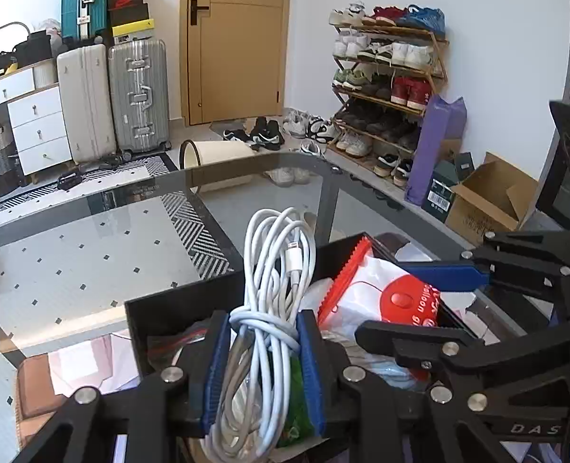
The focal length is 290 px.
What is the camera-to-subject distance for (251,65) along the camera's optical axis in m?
2.145

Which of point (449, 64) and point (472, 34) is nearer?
point (472, 34)

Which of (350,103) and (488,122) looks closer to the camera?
(488,122)

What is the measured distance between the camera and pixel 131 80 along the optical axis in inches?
51.69

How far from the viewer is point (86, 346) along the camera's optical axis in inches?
7.19

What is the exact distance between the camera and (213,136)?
1.946 meters

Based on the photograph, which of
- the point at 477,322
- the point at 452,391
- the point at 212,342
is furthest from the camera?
the point at 477,322

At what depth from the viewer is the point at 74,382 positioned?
0.154 metres

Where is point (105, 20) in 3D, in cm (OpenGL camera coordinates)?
(-97.0, 121.4, -107.5)

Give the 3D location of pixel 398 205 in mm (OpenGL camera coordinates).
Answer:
(177, 41, -432)

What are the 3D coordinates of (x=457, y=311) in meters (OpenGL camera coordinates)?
(0.178, -0.079, -0.253)

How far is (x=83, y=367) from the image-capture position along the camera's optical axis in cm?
16.7

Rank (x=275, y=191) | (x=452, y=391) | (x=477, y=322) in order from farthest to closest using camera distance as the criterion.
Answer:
(x=275, y=191) > (x=477, y=322) > (x=452, y=391)

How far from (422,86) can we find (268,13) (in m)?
1.527

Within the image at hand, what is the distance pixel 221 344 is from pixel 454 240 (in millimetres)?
383

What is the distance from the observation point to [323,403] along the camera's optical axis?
0.069 metres

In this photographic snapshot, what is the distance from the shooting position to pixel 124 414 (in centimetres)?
5.9

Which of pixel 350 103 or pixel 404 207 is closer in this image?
pixel 404 207

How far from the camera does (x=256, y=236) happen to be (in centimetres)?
13.3

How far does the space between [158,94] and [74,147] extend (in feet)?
1.942

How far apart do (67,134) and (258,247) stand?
5.797ft

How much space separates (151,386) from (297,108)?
8.483 ft

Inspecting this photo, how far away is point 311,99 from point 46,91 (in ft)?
6.322
